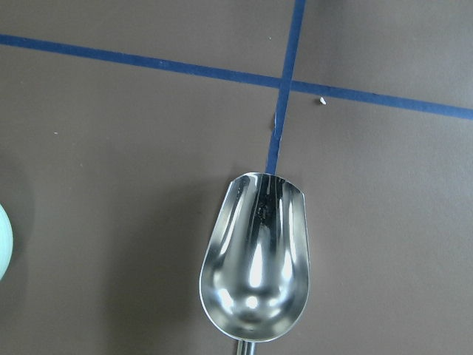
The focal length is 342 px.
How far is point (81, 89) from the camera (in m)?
0.33
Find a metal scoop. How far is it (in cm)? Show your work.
Position in the image: (254, 274)
Endpoints: (237, 339), (286, 180)
Size in the image = √((286 − 237)² + (339 − 180)²) = 166 px
Physical size ≈ 14.9 cm
Depth = focal length × physical size / size in the image = 342 × 14.9 / 166 = 30.7 cm
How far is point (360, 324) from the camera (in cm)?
33.8
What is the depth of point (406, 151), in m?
0.33
